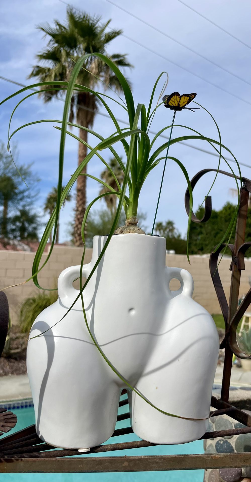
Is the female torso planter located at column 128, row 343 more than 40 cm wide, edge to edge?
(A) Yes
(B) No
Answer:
(B) No
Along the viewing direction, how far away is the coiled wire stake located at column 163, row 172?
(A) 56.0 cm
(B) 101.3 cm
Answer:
(A) 56.0 cm
